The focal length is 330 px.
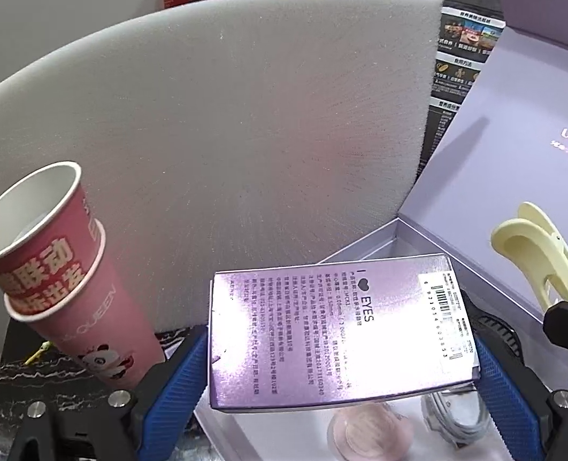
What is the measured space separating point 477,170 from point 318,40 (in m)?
0.161

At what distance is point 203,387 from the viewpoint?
0.335 ft

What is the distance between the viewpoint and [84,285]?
0.154 meters

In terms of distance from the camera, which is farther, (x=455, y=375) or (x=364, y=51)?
(x=364, y=51)

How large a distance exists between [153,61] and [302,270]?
140 mm

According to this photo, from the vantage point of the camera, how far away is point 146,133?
0.180m

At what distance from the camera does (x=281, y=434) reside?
201 millimetres

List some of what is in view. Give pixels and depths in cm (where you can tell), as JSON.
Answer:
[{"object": "pink round compact", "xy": [370, 432], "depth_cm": 18.4}, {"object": "coiled grey cable", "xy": [458, 416]}, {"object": "open lilac gift box", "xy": [527, 330], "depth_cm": 18.8}, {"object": "shiny purple carton", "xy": [335, 331], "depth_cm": 10.2}, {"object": "white foam board", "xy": [212, 133], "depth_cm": 19.1}]

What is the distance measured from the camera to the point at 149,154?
0.188 meters

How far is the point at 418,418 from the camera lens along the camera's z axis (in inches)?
7.63

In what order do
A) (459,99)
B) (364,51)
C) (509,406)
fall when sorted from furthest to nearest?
(459,99) > (364,51) > (509,406)

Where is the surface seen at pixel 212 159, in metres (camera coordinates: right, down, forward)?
(-0.046, -0.044, 0.201)

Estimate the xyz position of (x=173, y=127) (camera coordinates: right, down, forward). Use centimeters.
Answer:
(-6.8, -6.1, 18.2)

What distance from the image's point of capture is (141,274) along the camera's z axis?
23.7 cm

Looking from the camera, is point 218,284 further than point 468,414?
No

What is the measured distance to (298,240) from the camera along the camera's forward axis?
259 mm

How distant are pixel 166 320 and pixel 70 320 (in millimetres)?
122
